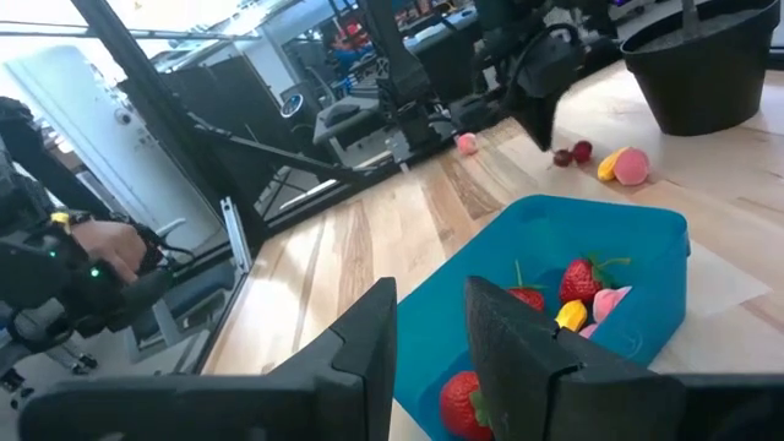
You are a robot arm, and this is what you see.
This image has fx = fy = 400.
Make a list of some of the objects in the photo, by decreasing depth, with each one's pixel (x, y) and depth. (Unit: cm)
red strawberry: [582, 150]; 45.4 cm
yellow toy fruit: [605, 169]; 39.7 cm
pink toy peach: [631, 167]; 37.3 cm
black plant pot: [709, 83]; 36.0 cm
teal plastic bin: [544, 234]; 31.7 cm
red strawberry: [582, 279]; 27.5 cm
red strawberry: [462, 413]; 22.9 cm

